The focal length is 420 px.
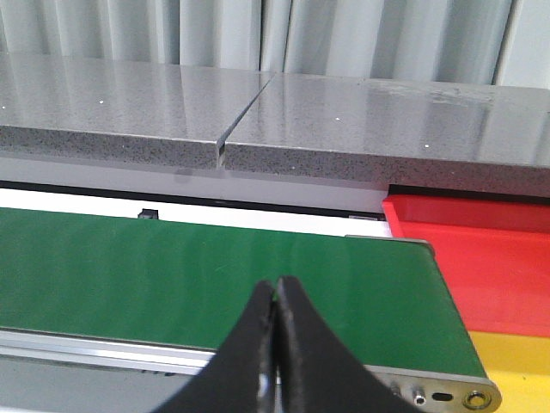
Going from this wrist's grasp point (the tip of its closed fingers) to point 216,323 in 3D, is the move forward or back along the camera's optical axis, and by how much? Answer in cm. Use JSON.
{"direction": "forward", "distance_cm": 16.1}

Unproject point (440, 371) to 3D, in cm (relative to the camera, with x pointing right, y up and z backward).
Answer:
(9.9, -10.3, -25.1)

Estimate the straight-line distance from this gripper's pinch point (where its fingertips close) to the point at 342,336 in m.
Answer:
0.172

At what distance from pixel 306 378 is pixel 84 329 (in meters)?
0.241

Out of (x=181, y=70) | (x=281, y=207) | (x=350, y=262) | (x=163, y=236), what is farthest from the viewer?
(x=181, y=70)

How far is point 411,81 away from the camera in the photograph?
3.489 feet

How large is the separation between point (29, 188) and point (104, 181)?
112 mm

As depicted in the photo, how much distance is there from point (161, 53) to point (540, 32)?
929 mm

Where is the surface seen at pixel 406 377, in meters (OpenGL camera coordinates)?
(0.077, -0.105, -0.247)

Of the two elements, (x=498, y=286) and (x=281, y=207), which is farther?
(x=281, y=207)

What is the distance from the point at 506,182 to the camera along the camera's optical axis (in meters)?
0.518

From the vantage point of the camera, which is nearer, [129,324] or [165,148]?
[129,324]

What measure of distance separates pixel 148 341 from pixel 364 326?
0.457 feet

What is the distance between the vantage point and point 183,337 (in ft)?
0.872

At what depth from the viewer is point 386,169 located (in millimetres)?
527

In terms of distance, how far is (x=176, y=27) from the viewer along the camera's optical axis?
43.80 inches

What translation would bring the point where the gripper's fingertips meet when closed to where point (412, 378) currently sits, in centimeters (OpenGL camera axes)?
(7.8, -7.3, -13.0)

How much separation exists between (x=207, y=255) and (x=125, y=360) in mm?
106

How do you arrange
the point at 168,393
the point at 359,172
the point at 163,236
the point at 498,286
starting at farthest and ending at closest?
the point at 359,172, the point at 498,286, the point at 163,236, the point at 168,393

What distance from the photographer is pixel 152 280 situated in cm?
31.6

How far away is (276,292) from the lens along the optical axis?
0.337 feet

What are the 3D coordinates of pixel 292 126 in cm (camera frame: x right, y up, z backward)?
(3.0, 10.4, -62.2)

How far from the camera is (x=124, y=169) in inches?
22.73

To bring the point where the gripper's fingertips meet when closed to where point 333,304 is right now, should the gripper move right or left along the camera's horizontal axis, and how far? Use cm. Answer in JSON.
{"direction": "right", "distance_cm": 4.1}

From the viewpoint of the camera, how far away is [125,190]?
1.955 ft

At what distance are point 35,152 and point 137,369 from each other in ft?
1.358

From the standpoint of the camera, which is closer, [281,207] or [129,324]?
[129,324]
